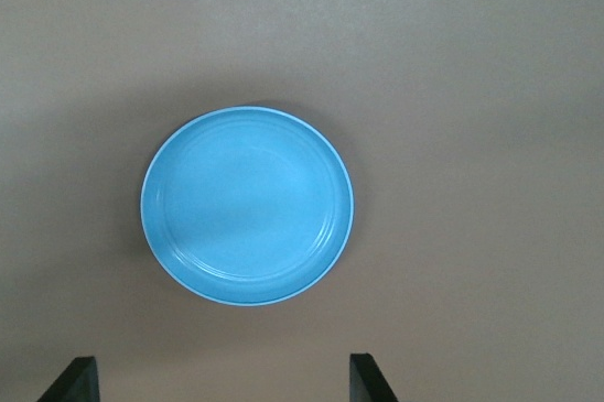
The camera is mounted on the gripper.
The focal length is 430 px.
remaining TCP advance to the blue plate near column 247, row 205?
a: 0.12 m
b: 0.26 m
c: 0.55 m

b

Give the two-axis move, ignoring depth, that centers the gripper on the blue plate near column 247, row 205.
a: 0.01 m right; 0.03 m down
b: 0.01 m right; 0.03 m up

b

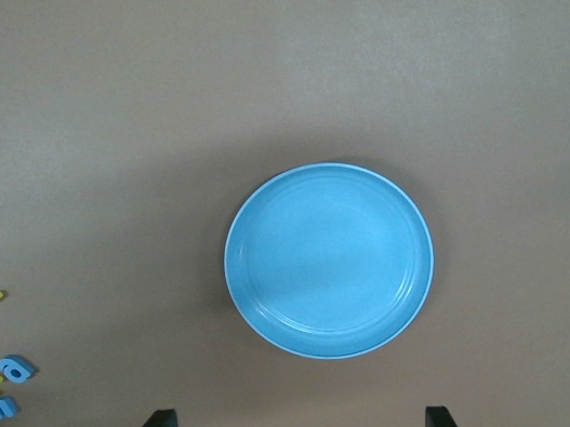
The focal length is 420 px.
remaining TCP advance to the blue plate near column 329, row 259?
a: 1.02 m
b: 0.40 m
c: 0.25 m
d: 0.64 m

c

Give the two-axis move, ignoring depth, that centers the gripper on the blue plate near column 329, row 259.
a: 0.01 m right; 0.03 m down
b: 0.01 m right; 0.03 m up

b

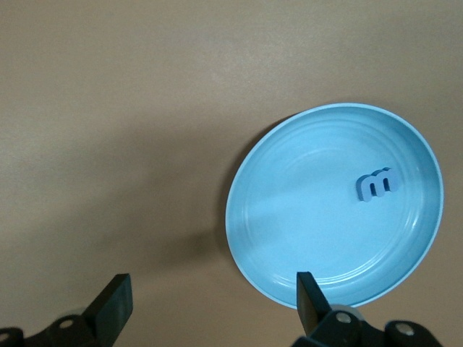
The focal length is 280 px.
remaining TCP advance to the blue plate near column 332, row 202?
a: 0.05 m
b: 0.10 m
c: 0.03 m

b

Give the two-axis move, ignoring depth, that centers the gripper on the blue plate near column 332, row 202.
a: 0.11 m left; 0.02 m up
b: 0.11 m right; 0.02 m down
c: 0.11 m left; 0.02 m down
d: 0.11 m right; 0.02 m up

d

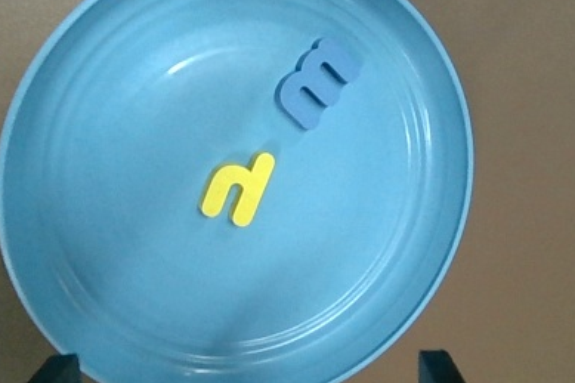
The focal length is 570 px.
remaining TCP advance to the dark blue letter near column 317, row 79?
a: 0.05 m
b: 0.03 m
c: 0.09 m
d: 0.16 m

c

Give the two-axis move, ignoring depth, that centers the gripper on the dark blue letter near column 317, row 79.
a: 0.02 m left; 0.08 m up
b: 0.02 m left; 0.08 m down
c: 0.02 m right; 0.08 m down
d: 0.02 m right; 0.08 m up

d

